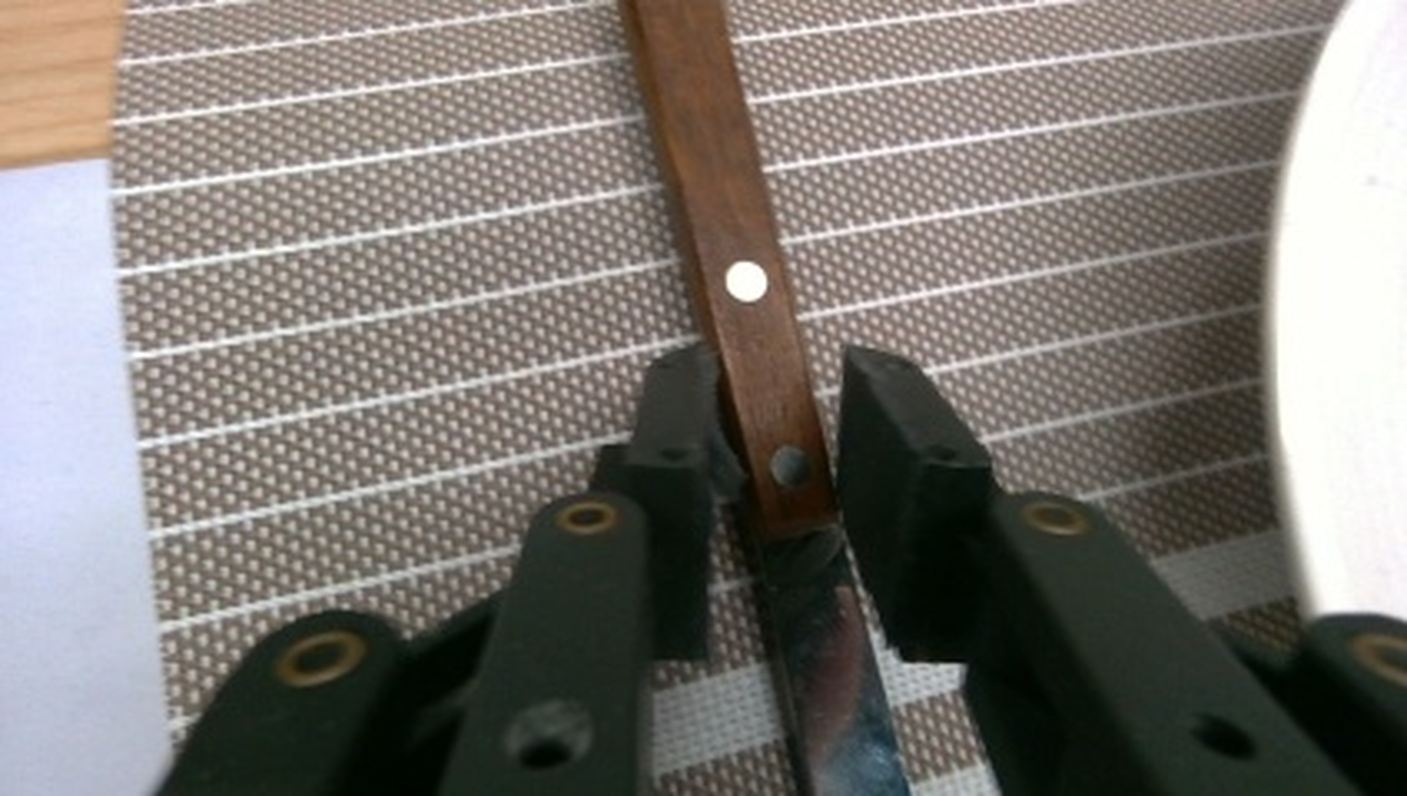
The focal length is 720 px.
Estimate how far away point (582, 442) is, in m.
0.110
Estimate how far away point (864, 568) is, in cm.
8.6
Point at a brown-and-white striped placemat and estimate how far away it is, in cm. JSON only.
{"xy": [403, 290], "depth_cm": 11.1}
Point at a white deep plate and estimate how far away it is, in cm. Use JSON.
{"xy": [1335, 326], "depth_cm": 9.4}
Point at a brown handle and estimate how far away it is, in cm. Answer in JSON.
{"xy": [758, 369], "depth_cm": 9.5}
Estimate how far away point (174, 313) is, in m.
0.107
